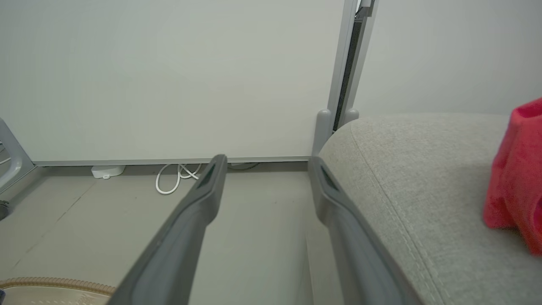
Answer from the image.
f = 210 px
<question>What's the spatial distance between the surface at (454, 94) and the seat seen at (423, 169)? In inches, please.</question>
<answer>Somewhere around 22.2 in.</answer>
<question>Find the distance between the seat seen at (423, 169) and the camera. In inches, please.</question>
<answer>That's 7.7 in.</answer>
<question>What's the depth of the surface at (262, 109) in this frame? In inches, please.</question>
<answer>Around 22.9 in.</answer>
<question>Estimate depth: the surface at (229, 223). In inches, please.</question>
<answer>Roughly 22.2 in.</answer>
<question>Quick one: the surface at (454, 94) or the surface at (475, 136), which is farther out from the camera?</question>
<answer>The surface at (454, 94), it's more distant.</answer>
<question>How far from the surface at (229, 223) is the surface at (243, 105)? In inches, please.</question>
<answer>Estimated: 12.8 in.</answer>
